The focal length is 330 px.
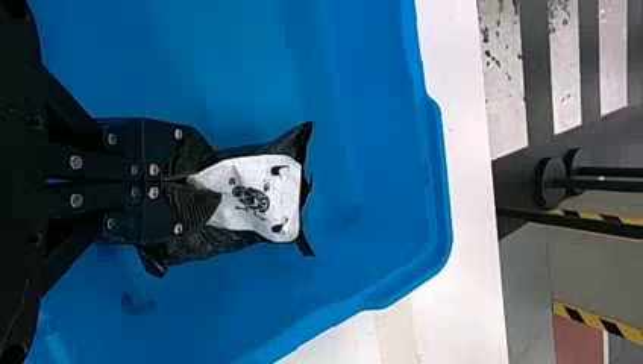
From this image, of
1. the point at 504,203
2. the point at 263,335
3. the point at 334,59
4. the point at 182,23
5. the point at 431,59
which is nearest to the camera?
the point at 263,335

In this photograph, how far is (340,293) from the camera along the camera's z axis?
0.208 metres

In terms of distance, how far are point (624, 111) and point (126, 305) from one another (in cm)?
368.1

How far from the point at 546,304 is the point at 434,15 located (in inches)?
99.11

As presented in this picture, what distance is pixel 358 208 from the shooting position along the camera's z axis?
0.281 m

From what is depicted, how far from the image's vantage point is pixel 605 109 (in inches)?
98.50

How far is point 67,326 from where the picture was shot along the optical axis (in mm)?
181

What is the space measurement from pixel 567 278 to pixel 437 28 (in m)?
2.381

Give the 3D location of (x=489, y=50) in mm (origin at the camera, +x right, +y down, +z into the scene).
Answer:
(840, -655, 1637)

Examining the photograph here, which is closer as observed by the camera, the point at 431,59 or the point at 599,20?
the point at 431,59

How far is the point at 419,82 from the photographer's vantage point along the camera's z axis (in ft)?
0.724

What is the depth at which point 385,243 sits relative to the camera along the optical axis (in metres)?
0.255

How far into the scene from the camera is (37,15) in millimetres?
171

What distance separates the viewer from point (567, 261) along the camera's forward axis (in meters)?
2.034

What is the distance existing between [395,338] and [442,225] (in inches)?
6.03

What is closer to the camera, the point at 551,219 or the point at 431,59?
the point at 431,59

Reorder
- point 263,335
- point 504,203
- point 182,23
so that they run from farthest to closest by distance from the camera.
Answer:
point 504,203, point 182,23, point 263,335

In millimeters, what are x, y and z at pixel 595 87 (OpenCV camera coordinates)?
(1986, -682, 2361)

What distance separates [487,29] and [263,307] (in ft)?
6.085

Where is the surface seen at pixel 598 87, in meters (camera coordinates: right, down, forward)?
(2.035, -0.691, 2.393)

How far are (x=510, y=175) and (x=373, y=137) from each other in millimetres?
1870

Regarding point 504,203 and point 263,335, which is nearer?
point 263,335

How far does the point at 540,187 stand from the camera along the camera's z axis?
1978mm
